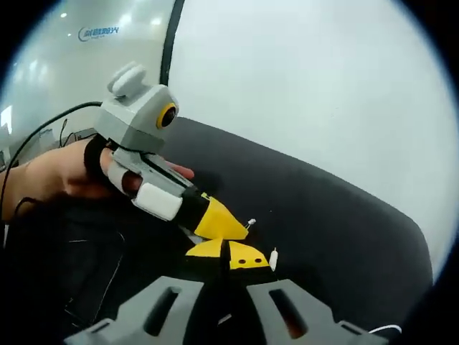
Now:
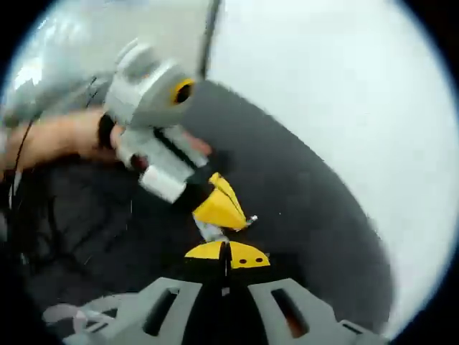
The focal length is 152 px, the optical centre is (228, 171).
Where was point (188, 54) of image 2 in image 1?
hidden
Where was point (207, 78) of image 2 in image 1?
hidden
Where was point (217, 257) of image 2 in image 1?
on the gripper
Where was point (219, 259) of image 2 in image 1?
on the gripper
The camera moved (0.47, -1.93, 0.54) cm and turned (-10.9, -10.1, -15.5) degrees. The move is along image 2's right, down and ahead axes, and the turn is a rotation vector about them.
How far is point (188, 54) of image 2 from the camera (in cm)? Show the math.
Match in image 1: hidden, so can't triangulate
Depth ≈ 61.9 cm
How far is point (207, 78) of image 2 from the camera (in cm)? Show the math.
Match in image 1: hidden, so can't triangulate
Depth ≈ 74.2 cm
